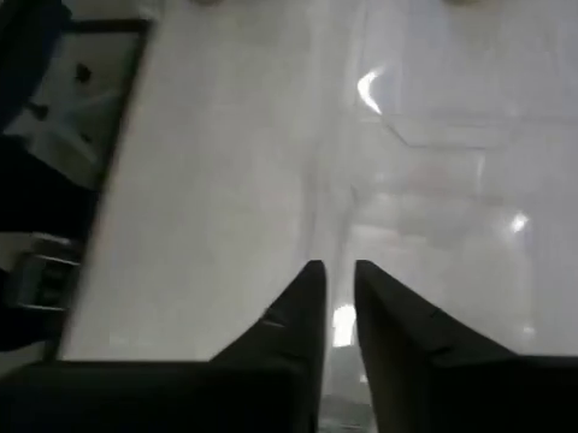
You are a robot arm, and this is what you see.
### how far behind pixel (553,255), depth-wise, is pixel (233,116)? In centimetres, please.
11.4 cm

### In this picture, how far from the camera is pixel (499,205)? In centimetres, please.
30.5 cm

### Would you say pixel (343,256) sits under 60 cm away from the camera? True or false?
True

### Along the viewing direction, how far away is pixel (529,136)? In centimetres, please.
31.5 cm

